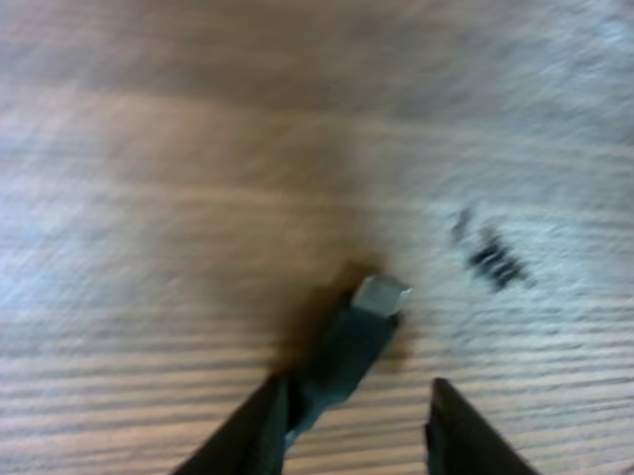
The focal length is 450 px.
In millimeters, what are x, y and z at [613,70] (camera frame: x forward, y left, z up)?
(67, -47, 27)

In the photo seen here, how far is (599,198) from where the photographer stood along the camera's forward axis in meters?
0.081

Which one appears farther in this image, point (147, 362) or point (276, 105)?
point (147, 362)

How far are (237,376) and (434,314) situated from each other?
0.042m

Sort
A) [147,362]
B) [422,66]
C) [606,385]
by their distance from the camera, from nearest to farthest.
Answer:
[422,66]
[147,362]
[606,385]

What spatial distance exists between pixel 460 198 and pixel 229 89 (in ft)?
0.138

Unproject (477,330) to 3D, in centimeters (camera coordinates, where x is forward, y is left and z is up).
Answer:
(9.7, -3.5, -2.1)

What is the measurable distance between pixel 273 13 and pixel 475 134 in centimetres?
3.6

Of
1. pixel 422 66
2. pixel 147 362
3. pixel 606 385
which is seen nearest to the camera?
pixel 422 66

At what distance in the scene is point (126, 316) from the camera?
0.268 feet

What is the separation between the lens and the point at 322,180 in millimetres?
72

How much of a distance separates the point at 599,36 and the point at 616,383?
3.88 inches

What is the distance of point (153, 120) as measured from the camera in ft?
0.209

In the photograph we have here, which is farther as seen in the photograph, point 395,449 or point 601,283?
point 395,449

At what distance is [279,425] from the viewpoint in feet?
0.283

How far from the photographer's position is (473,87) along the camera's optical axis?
2.61 inches

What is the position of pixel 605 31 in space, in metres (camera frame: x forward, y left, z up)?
(0.064, -0.044, 0.031)

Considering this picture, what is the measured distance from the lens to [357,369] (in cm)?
9.1

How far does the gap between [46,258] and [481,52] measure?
0.073 metres

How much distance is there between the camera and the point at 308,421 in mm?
98

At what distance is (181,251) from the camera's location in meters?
0.076

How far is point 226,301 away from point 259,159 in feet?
0.093

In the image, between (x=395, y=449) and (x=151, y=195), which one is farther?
(x=395, y=449)
